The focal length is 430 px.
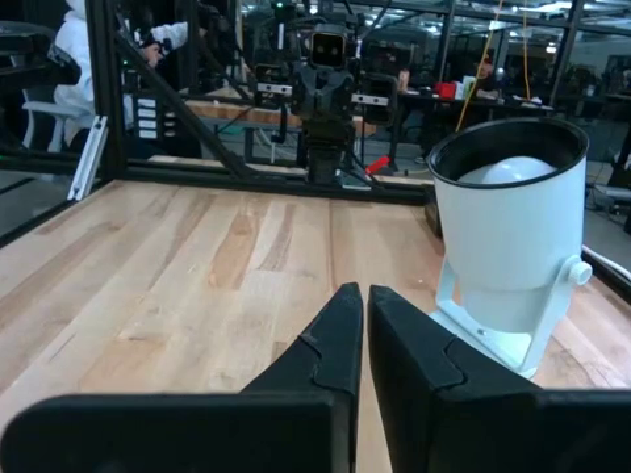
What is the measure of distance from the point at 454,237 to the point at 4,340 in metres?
0.37

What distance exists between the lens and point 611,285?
0.52m

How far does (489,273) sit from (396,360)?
0.872ft

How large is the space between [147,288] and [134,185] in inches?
13.71

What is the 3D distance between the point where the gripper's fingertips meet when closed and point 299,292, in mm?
352

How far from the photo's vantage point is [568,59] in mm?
3431

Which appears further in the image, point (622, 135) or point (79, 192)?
point (622, 135)

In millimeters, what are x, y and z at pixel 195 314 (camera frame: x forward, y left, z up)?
(406, 113, -73)

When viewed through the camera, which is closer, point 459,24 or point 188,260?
point 188,260

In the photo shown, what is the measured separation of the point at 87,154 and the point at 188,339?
1.527 ft

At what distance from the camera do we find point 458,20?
11.317 feet

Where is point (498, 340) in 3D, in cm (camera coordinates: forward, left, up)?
(36.4, -15.9, -9.0)

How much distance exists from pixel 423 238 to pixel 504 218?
0.35m

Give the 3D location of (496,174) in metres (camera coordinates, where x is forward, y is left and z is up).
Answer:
(0.303, -0.130, 0.045)

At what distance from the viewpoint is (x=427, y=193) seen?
2.486ft

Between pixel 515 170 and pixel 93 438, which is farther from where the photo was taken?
pixel 515 170

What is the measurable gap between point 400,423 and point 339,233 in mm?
542

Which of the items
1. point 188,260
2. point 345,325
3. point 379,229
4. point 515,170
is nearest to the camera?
point 345,325

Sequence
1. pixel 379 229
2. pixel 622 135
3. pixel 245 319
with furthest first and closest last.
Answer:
pixel 622 135 → pixel 379 229 → pixel 245 319

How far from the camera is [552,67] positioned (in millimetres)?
3461

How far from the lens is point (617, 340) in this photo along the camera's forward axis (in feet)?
1.37

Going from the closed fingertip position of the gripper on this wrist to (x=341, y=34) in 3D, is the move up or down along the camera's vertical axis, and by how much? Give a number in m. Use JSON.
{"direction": "up", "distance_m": 0.278}

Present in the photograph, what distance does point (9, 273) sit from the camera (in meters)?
0.44

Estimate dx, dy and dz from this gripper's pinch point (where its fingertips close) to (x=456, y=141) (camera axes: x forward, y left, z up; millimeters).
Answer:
(237, -101, 96)

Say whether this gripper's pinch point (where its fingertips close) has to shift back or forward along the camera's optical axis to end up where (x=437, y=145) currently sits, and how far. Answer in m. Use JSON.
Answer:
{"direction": "forward", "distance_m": 0.241}

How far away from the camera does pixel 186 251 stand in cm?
52.3

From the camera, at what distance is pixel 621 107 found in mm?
3378
